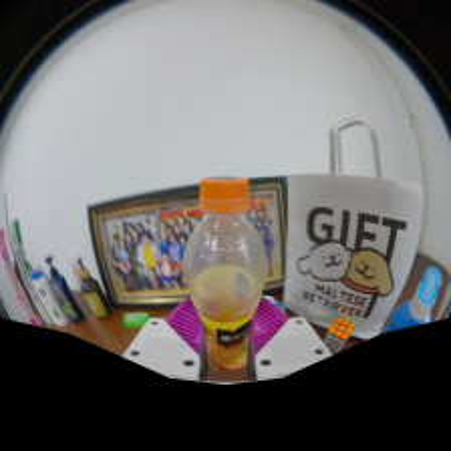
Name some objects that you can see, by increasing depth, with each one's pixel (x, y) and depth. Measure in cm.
- rubik's cube: [339, 331], 25.1 cm
- white gift bag: [351, 246], 26.9 cm
- amber pump bottle: [93, 294], 37.7 cm
- green plastic object: [131, 319], 39.7 cm
- framed group photo: [139, 242], 46.7 cm

